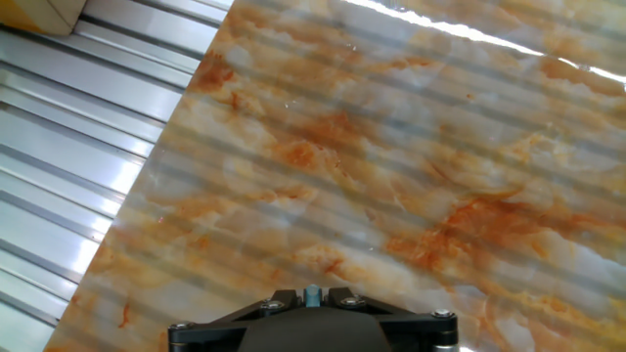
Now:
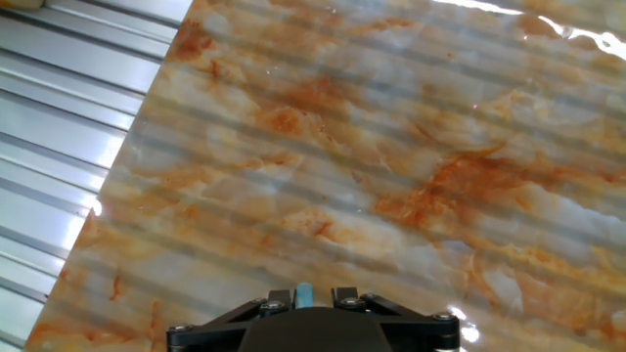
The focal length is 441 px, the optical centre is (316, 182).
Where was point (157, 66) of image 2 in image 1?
[179, 96]
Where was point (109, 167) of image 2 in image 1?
[126, 193]
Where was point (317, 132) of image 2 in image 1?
[332, 167]
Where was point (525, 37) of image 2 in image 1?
[547, 81]
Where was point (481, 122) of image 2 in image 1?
[499, 165]
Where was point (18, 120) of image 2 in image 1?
[40, 143]
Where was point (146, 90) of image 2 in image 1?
[166, 119]
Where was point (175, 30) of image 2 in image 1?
[198, 61]
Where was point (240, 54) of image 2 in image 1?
[260, 87]
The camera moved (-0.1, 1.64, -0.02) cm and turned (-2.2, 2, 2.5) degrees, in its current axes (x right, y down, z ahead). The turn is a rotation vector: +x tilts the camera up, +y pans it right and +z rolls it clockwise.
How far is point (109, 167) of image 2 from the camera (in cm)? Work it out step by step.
In image 1: (126, 193)
Lens distortion: small
Corrected for the turn = (126, 193) rotated by (2.2, -2, -2.5) degrees = (108, 185)
Shift in y = 185 - 167 = 18 px
Pixels from centre = 185 - 182 = 3 px
Depth = (focal length * move down - pixels from centre * move ahead) / shift = (441 * 1.64 - 3 * (-0.02)) / 18 = (723.24 - (-0.06)) / 18 = 723.3 / 18 = 40.2 cm
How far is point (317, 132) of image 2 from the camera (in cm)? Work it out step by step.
In image 1: (332, 167)
Lens distortion: small
Corrected for the turn = (332, 167) rotated by (2.2, -2, -2.5) degrees = (316, 150)
Shift in y = 150 - 132 = 18 px
Pixels from centre = 150 - 182 = -32 px
Depth = (focal length * move down - pixels from centre * move ahead) / shift = (441 * 1.64 - (-32) * (-0.02)) / 18 = (723.24 - 0.64) / 18 = 722.6 / 18 = 40.1 cm
